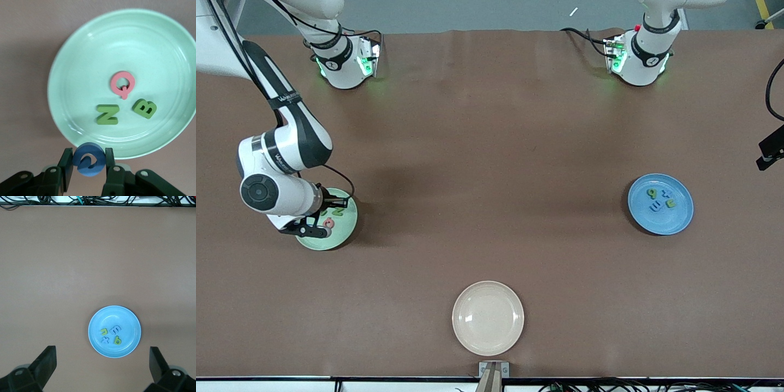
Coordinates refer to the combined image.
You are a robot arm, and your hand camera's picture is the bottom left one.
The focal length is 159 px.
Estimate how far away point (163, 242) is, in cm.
62.0
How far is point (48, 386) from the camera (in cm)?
62.6
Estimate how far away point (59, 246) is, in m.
0.622
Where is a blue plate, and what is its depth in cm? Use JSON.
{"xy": [99, 345], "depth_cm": 61.5}
